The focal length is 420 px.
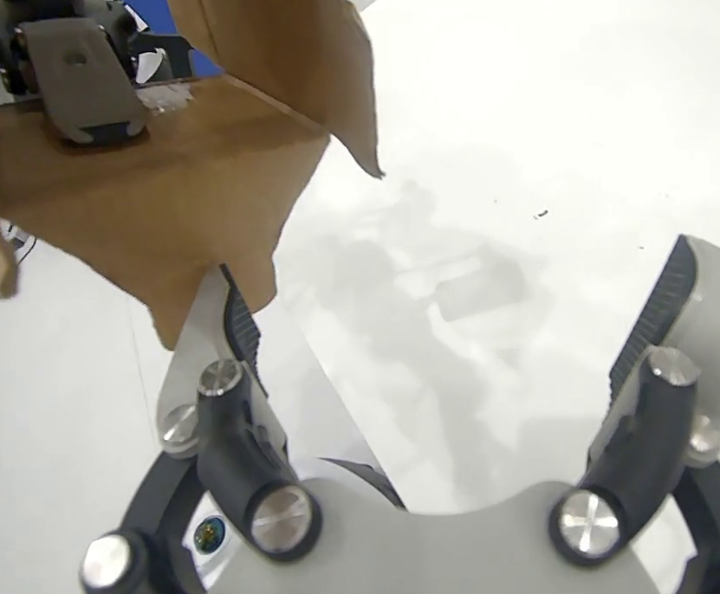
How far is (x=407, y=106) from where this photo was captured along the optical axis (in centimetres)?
43.3

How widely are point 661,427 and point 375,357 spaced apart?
0.263 metres

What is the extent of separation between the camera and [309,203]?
0.438 metres

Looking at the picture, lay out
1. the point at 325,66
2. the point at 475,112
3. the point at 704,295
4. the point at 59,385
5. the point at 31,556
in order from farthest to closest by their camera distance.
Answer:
1. the point at 59,385
2. the point at 31,556
3. the point at 475,112
4. the point at 325,66
5. the point at 704,295

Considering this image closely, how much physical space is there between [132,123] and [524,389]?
0.249m

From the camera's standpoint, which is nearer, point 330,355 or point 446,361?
point 446,361

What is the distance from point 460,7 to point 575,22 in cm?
16.5

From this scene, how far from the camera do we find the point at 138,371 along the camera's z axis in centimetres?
158.9

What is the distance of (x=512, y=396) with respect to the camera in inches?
10.50

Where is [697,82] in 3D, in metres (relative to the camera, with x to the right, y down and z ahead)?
(0.283, -0.177, 0.285)

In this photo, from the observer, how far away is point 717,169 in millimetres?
253

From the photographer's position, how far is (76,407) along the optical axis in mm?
1630

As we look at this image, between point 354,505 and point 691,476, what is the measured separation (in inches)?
2.50

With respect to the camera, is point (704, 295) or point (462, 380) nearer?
point (704, 295)

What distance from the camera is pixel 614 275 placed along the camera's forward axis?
263 mm

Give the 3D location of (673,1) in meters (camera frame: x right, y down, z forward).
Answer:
(0.313, -0.294, 0.329)

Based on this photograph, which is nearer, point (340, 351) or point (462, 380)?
point (462, 380)

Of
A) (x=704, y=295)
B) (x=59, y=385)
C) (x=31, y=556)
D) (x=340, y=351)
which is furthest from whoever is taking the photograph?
(x=59, y=385)

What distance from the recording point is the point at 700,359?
0.235ft

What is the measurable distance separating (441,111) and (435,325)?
9.34 inches

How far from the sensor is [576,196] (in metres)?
0.299

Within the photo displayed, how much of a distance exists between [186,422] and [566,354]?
23.9 centimetres

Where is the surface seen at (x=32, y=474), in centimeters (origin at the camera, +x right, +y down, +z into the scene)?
(-110.2, 59.8, 156.8)
